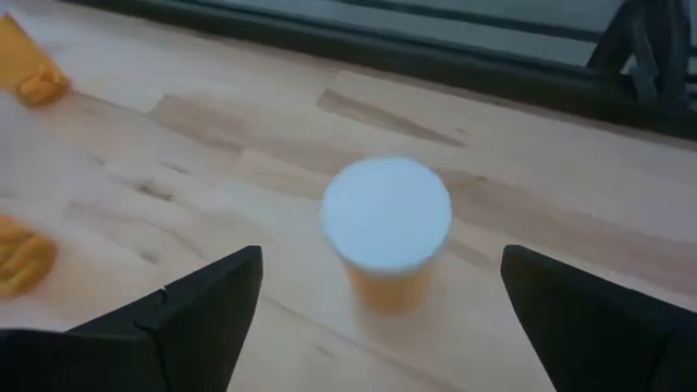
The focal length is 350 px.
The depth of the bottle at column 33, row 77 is 263 mm.
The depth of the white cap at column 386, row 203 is 122 mm.
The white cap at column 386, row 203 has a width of 44 mm.
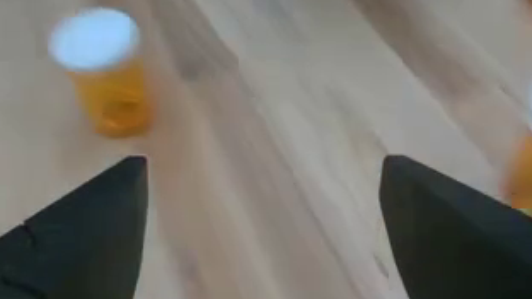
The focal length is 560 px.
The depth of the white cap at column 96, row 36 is 296 mm.
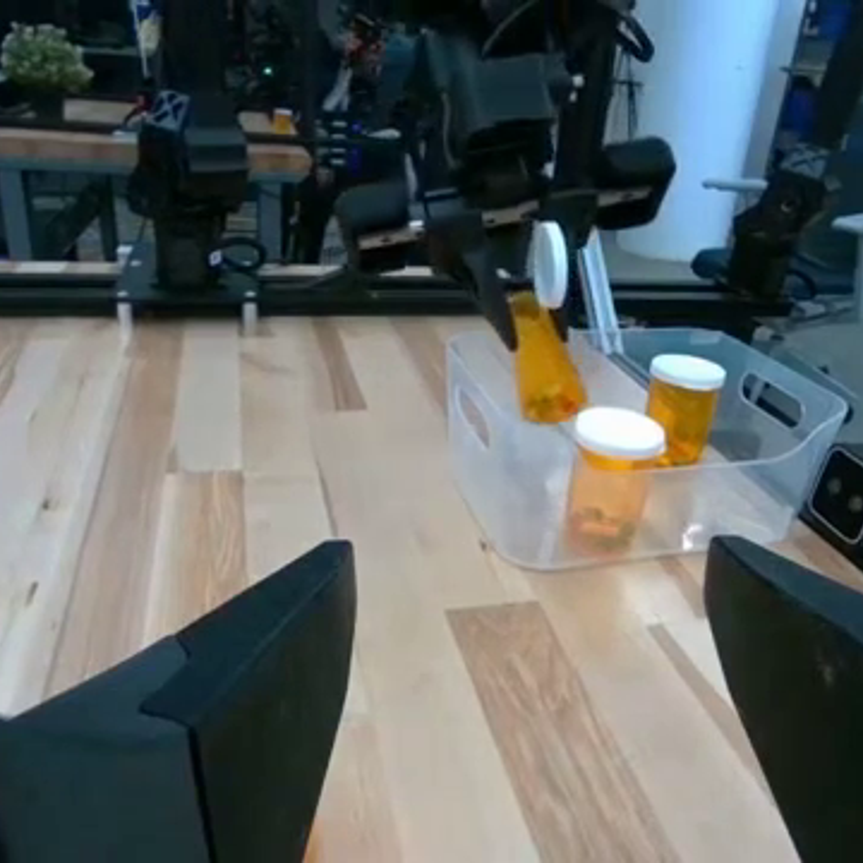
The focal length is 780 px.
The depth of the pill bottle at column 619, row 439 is 385 mm.
